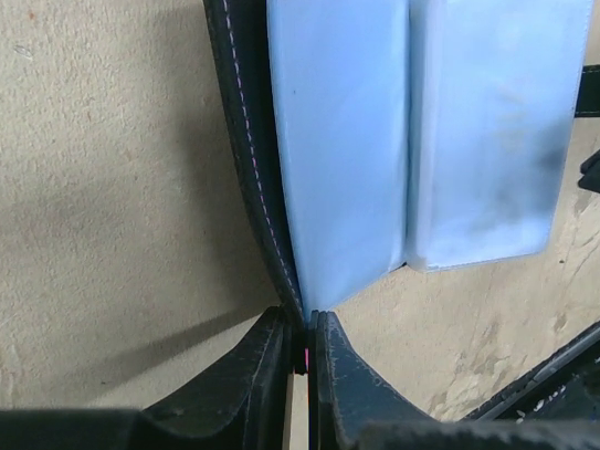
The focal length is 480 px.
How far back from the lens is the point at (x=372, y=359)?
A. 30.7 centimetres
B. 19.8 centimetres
B.
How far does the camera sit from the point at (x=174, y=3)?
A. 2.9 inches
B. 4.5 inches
B.
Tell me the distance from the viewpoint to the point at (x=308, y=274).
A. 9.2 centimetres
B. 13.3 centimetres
B.
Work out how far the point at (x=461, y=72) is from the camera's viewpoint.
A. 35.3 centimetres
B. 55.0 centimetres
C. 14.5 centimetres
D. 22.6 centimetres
C.
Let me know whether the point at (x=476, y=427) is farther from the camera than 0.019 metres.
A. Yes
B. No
A.
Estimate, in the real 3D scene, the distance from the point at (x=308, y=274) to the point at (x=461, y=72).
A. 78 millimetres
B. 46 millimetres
A.
